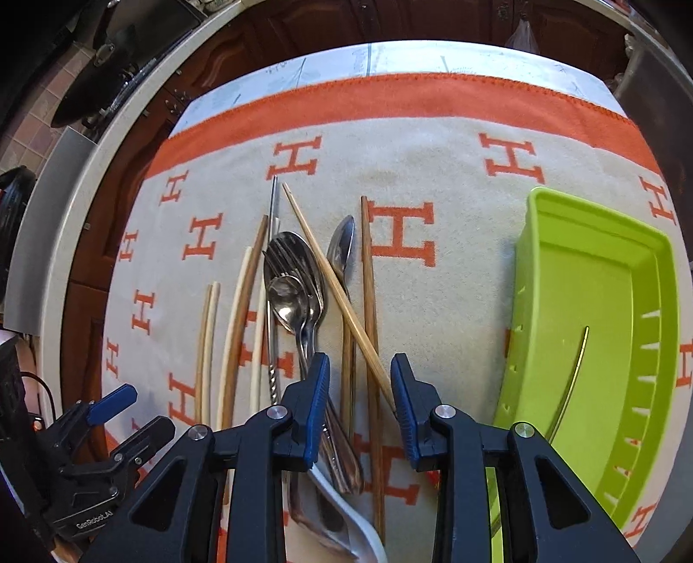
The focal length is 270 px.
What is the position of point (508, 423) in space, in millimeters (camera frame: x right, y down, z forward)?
(67, 56, 96)

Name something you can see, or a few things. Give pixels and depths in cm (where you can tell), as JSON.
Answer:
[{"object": "lime green tray", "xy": [594, 303]}, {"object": "light chopstick", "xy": [342, 295], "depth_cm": 15.3}]

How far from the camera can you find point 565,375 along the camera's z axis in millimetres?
118

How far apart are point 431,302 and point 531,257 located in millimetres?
64

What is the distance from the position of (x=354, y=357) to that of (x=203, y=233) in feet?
0.578

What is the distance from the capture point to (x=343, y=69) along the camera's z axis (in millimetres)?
220

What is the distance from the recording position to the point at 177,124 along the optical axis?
0.300 m

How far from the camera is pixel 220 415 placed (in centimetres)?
16.7

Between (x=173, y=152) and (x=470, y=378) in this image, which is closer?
(x=470, y=378)

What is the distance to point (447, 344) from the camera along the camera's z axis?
143 millimetres

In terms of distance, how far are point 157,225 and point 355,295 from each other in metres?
0.259

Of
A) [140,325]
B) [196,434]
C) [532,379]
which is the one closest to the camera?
[196,434]

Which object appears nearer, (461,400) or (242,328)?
(461,400)

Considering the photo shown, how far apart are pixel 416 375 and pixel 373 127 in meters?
0.188

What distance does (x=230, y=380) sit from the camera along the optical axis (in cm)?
17.0

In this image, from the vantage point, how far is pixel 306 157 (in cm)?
19.4

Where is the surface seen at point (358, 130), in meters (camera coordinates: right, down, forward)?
(0.000, -0.138, 0.188)

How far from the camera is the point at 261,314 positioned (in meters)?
0.172
